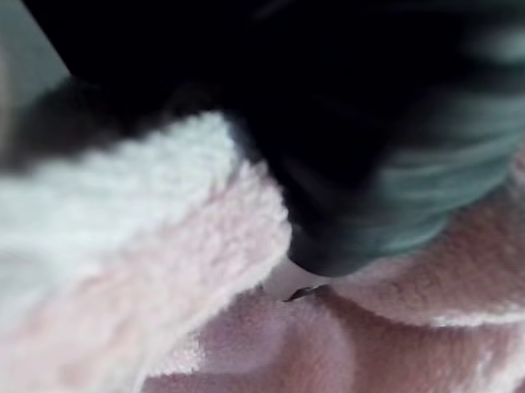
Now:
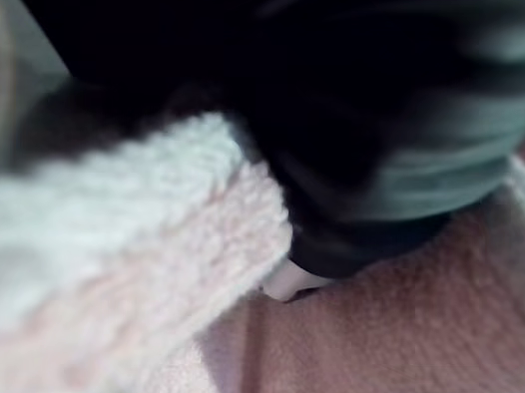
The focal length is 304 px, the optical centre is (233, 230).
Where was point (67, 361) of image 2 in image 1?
moved
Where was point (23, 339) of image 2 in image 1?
moved
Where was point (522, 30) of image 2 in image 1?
on the gripper
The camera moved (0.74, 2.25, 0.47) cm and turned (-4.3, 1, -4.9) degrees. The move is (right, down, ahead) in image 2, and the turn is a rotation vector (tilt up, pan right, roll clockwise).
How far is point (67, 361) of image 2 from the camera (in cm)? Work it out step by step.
Match in image 1: it moved, so can't triangulate
Depth ≈ 8.0 cm
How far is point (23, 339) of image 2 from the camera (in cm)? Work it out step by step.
Match in image 1: it moved, so can't triangulate
Depth ≈ 7.4 cm
